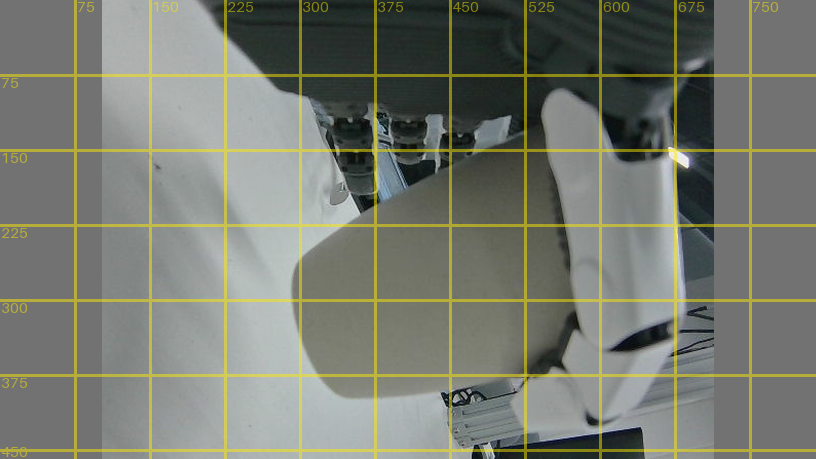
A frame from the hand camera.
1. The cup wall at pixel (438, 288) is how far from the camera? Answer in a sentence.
It's roughly 114 mm from the lens.
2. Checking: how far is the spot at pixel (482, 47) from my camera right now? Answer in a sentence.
That's 77 mm.
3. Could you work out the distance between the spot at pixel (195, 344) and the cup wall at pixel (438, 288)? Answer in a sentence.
They're about 170 mm apart.
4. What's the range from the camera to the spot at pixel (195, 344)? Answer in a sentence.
The spot at pixel (195, 344) sits about 234 mm away.
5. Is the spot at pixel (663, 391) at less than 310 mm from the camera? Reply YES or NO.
NO.
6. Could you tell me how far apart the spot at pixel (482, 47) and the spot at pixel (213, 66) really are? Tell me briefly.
roughly 313 mm
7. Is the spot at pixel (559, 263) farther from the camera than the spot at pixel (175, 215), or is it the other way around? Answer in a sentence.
The spot at pixel (175, 215) is further away.
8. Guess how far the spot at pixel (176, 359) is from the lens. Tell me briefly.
Depth: 219 mm.
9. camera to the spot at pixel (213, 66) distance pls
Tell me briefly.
About 338 mm.
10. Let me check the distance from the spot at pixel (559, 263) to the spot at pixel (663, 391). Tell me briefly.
Close to 721 mm.
